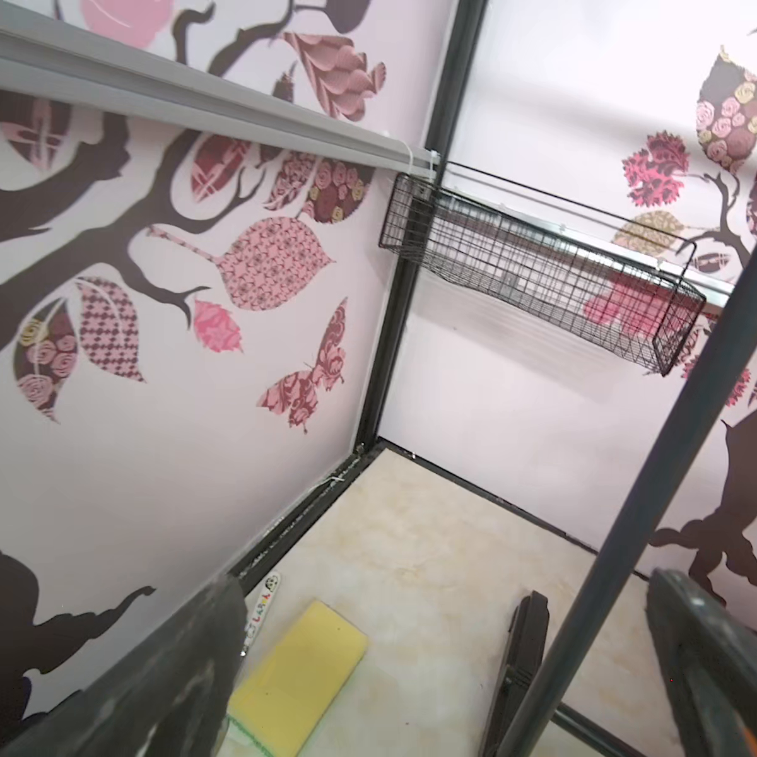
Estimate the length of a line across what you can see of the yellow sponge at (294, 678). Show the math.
Physical span ≈ 6.9 cm
Opposite edges: (266, 657), (328, 704)
Span in pixels = √((328 - 266)² + (704 - 657)²) = 78 px
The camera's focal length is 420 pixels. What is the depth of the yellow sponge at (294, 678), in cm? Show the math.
Distance = focal length · physical span / span in pixels = 420 · 6.9 / 78 = 37.2 cm
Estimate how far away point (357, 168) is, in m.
0.472
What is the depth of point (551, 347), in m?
0.658
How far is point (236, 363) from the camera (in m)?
0.409
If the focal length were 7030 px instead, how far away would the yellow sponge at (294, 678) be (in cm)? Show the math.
Distance = focal length · physical span / span in pixels = 7030 · 6.9 / 78 = 621.9 cm
